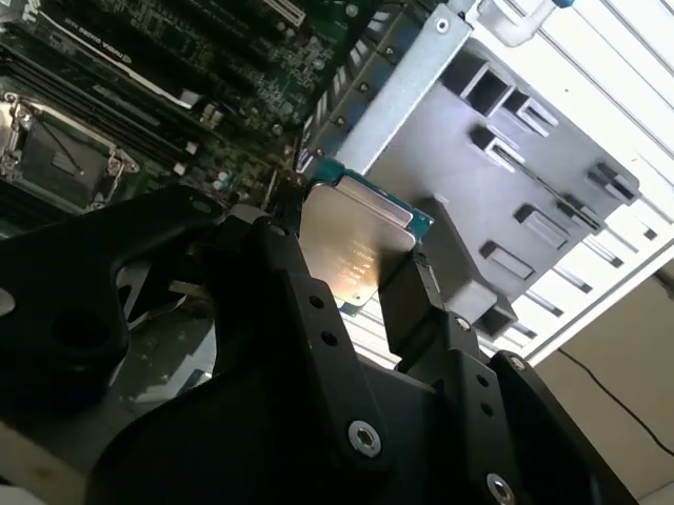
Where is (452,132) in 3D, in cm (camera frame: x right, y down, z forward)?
(9.8, -10.1, 35.0)

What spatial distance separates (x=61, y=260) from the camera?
0.07 m

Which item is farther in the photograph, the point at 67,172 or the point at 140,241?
the point at 67,172

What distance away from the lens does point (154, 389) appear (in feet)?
0.97

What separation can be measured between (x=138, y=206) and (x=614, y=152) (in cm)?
41.2

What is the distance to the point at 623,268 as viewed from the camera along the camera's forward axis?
43.6cm

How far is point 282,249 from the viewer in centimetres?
10.7

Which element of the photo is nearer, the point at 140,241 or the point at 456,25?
the point at 140,241

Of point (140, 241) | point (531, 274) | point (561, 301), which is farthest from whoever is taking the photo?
point (561, 301)

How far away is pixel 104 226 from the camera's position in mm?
84

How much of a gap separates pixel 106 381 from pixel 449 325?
0.09 meters

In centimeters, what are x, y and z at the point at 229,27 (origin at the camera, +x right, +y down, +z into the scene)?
(-7.5, -15.8, 29.1)

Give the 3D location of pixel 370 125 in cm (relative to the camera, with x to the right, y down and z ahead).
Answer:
(1.5, -5.4, 17.9)

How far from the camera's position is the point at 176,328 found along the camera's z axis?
1.187 ft

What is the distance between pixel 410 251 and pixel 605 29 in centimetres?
30.7

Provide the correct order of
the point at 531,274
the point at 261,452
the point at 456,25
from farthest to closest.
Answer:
the point at 531,274 → the point at 456,25 → the point at 261,452

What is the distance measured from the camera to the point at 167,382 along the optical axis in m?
0.28

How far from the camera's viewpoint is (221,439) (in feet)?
0.20

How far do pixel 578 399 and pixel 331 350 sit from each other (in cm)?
207.8

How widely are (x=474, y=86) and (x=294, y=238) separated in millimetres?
267

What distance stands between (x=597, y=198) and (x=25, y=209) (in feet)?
1.69

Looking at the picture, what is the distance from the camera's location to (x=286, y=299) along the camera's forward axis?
85 mm
